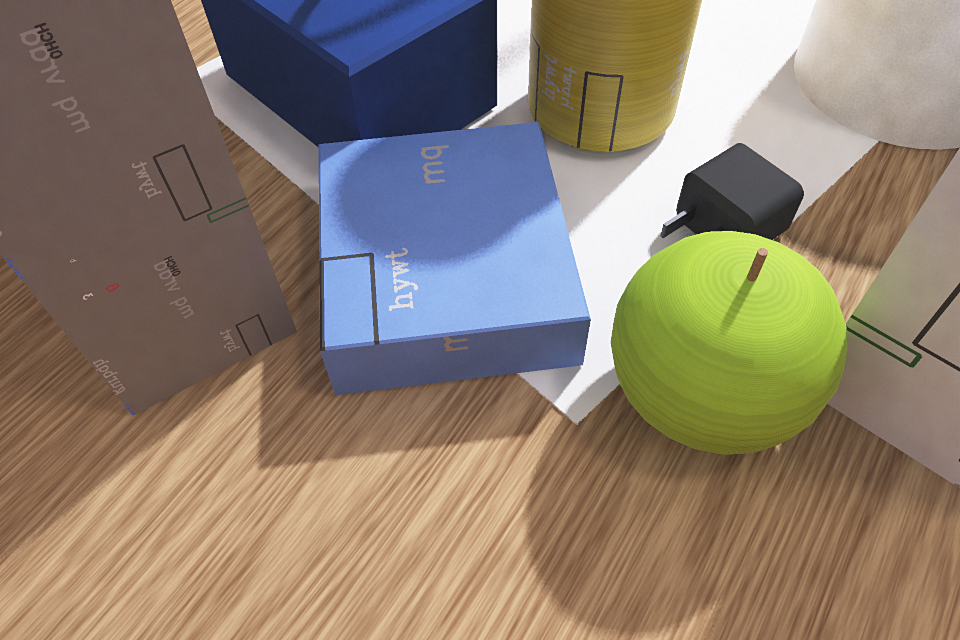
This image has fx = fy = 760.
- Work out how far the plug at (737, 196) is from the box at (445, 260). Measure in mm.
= 102
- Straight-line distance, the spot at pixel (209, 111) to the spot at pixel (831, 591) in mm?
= 203
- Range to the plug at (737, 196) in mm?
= 257
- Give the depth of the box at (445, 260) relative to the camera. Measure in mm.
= 239
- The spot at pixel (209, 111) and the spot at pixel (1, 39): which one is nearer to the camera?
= spot at pixel (1, 39)
